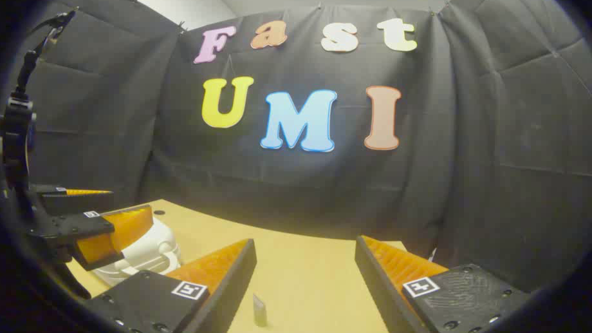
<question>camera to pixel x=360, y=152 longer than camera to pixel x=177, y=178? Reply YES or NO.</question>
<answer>NO</answer>
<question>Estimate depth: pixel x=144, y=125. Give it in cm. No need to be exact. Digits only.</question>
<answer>101</answer>
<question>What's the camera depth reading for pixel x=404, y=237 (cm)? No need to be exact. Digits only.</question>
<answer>73</answer>
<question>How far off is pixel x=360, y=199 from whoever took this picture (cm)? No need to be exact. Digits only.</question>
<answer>78</answer>
